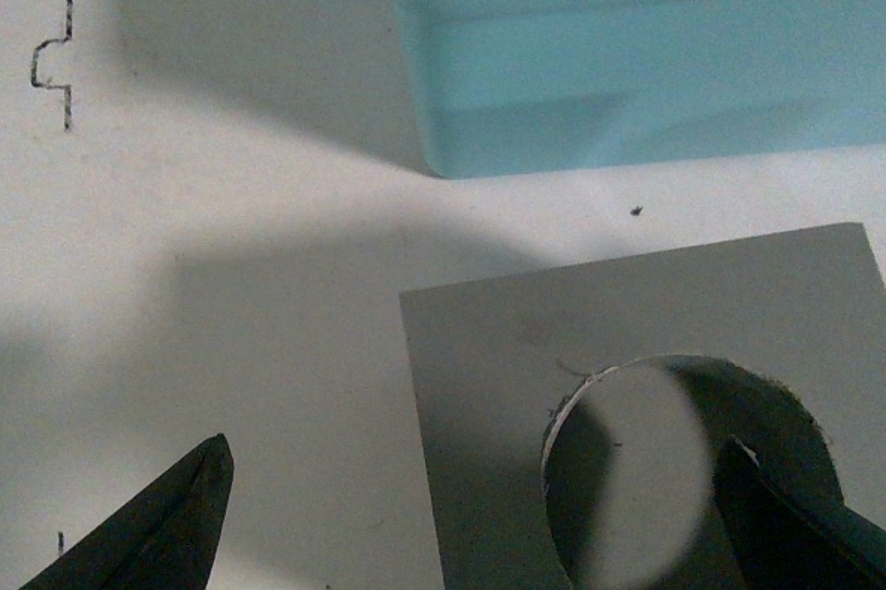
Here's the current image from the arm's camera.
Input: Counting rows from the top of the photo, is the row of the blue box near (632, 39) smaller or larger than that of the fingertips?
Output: The row number is smaller for the blue box near (632, 39).
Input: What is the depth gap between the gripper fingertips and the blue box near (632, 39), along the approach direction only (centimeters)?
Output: 6.4 centimeters along the approach axis.
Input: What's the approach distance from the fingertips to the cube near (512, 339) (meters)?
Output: Roughly 0.015 meters.
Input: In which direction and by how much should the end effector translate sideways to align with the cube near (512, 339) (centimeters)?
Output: Should be 1.1 centimeters right.
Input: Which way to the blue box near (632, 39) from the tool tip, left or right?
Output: Right, judging by the image.
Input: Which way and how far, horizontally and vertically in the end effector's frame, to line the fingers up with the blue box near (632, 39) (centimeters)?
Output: Move 4.0 centimeters right and 5.7 centimeters up.
